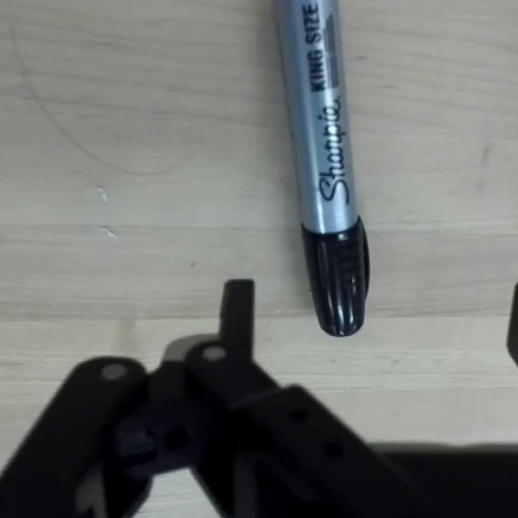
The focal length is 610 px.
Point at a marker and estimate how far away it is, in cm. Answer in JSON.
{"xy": [320, 124], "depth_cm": 20.9}
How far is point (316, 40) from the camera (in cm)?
19.8
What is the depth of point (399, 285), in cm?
26.7
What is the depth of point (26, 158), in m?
0.22
